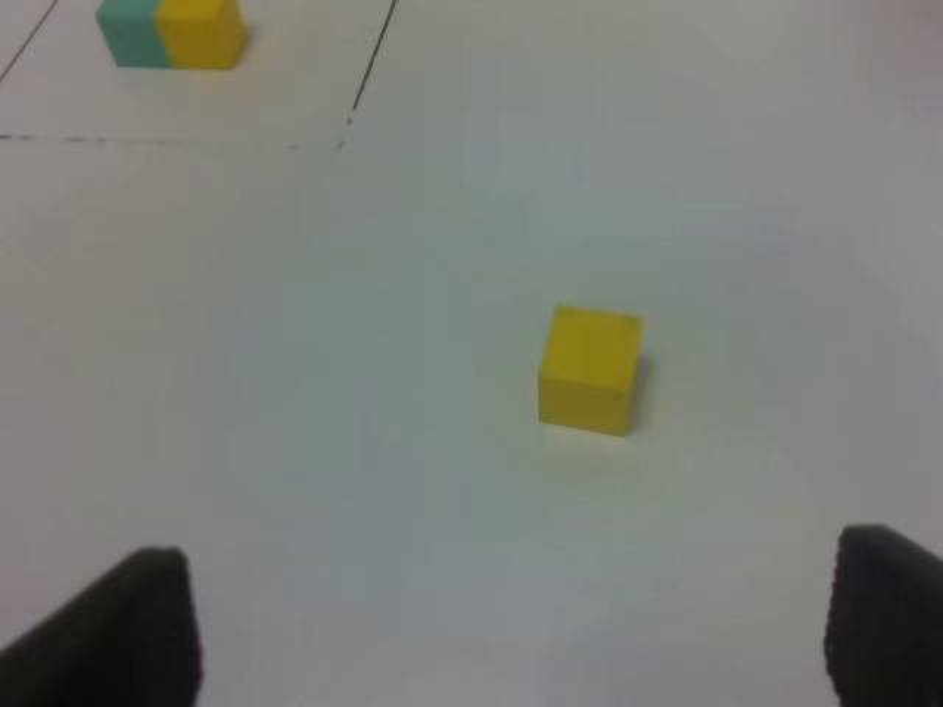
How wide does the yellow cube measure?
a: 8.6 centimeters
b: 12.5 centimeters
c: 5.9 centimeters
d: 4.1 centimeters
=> d
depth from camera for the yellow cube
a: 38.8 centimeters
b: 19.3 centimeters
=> a
